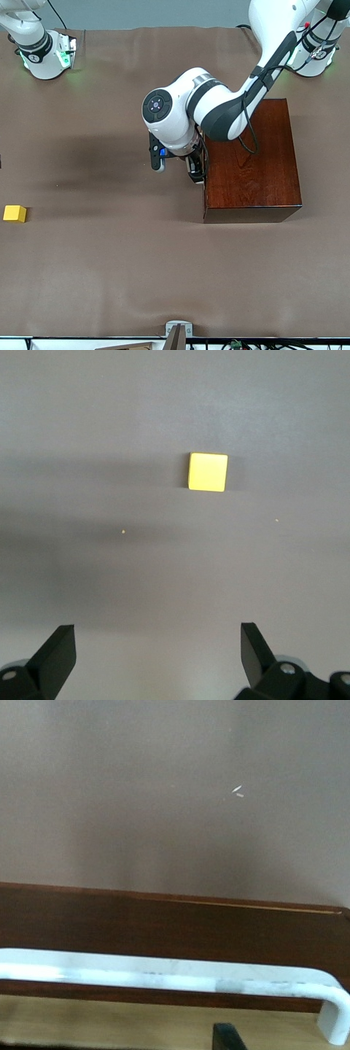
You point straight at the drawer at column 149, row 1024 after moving 2.2 centimeters to the right and 0.6 centimeters up.
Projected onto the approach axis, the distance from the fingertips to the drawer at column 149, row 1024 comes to 0.5 centimeters.
